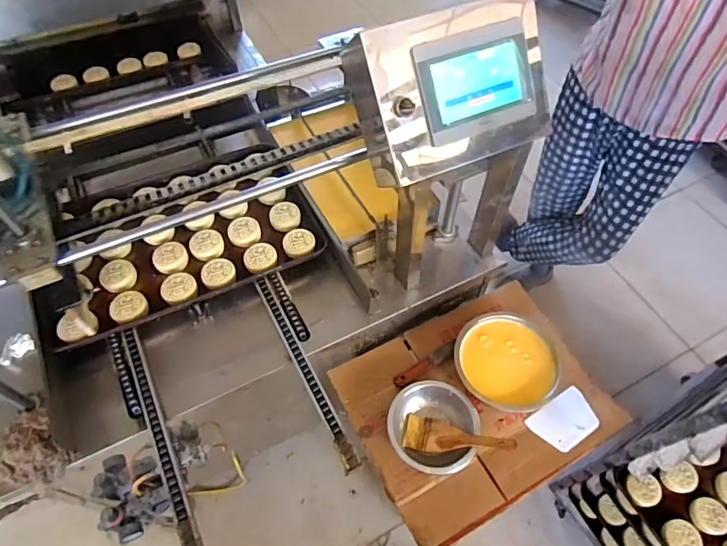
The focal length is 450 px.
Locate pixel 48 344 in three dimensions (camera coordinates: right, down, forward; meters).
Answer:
(-0.597, 0.139, 0.860)

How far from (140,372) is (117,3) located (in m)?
1.503

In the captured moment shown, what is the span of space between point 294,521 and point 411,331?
27.89 inches

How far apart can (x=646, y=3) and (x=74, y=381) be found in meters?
1.308

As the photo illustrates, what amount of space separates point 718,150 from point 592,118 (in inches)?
54.54

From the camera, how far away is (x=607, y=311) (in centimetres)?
163.9

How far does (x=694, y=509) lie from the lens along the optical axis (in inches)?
36.19

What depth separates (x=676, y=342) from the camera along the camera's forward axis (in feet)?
5.293

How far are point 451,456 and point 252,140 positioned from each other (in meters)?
0.984

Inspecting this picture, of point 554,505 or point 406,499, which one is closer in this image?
point 406,499

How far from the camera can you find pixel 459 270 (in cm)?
106.2

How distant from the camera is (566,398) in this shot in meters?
0.973

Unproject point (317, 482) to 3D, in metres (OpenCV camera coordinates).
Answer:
(-0.138, 0.634, 1.316)

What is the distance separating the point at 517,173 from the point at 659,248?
4.037 ft

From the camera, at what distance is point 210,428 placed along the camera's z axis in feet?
3.389

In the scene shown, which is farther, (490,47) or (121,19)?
(121,19)

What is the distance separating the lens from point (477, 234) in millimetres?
1049

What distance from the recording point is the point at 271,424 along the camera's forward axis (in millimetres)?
1227

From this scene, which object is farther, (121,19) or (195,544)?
(121,19)

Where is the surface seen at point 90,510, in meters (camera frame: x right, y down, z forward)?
(-0.805, 0.704, 1.295)

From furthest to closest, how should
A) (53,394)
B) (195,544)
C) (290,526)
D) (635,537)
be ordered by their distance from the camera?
(290,526)
(635,537)
(53,394)
(195,544)

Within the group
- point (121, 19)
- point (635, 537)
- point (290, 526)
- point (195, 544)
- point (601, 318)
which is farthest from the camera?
point (601, 318)

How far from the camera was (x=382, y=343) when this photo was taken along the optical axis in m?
1.058
